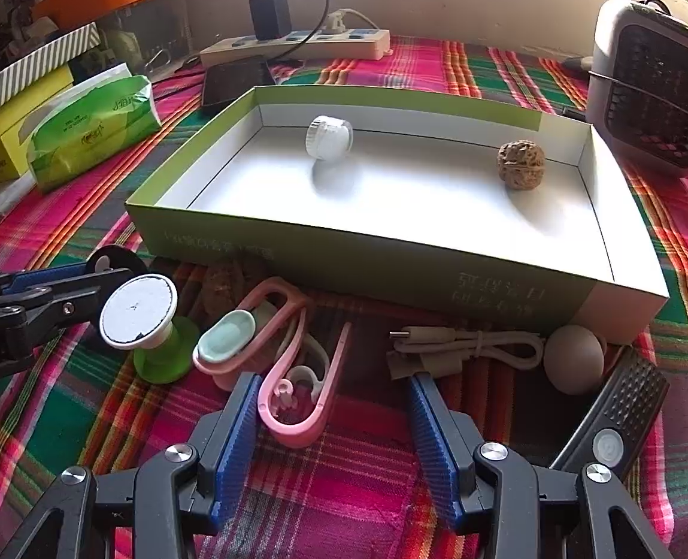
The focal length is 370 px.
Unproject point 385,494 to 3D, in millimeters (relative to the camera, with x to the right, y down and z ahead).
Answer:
(14, 68, 102)

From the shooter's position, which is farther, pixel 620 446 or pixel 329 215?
pixel 329 215

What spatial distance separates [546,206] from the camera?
184 millimetres

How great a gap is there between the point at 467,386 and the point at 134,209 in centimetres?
16.4

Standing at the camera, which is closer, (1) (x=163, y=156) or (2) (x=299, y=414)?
(2) (x=299, y=414)

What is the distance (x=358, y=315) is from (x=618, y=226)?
13.9 cm

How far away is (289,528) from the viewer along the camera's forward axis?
0.096m

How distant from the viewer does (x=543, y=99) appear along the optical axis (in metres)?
0.300

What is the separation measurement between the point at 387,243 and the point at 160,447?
111 mm

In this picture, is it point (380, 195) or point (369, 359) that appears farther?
point (380, 195)

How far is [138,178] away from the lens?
0.241m

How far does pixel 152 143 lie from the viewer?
0.277m

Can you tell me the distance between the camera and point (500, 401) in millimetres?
120

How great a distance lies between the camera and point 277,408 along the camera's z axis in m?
0.111

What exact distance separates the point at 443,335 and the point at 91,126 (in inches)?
12.88

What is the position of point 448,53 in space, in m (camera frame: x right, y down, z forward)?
(0.137, -0.293, 0.400)

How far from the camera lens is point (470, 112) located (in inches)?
8.33
